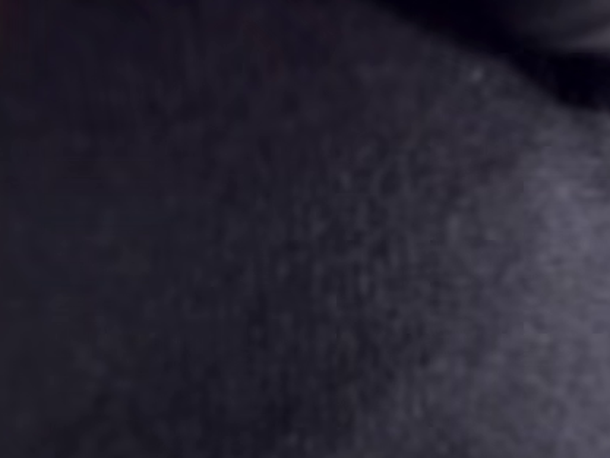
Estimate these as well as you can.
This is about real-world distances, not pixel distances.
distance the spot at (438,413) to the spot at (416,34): 5.1cm
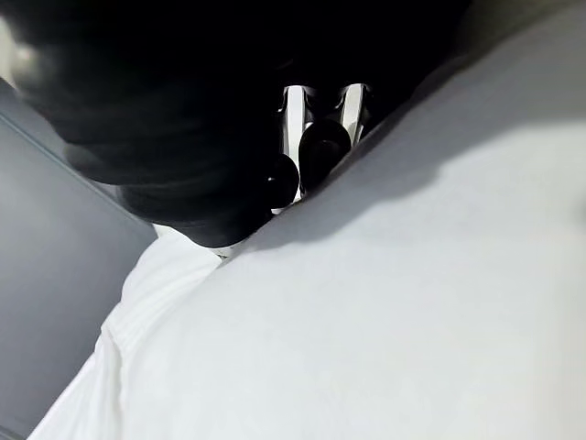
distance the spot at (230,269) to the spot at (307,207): 2.6cm
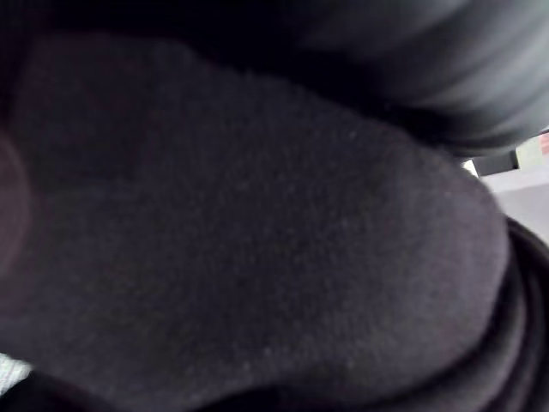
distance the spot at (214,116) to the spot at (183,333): 4.9cm
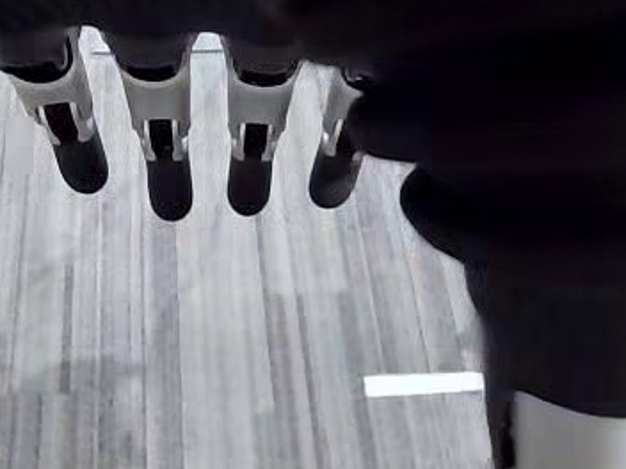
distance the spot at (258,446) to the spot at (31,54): 55.9cm
